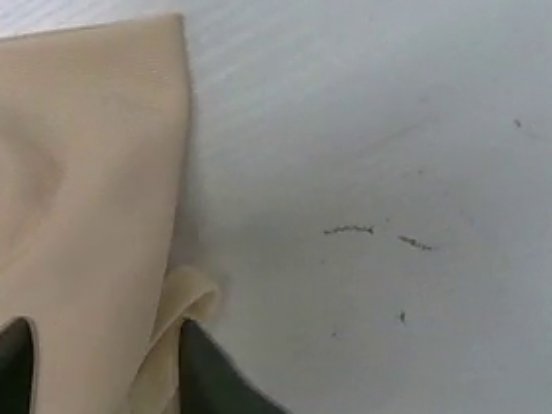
Give me the depth of the spot at pixel (x=303, y=336). Measure in centimeters. Number only. Answer: 26.3
The spot at pixel (x=407, y=53): more than 40 centimeters from the lens or not? Return a boolean. Answer: false
What's farther from the viewpoint: the spot at pixel (x=519, y=267) or the spot at pixel (x=169, y=8)? Answer: spot at pixel (x=519, y=267)
Quick check: how far is the spot at pixel (x=303, y=336) from the spot at pixel (x=93, y=22) (centimeters)? Number only. Answer: 12.3
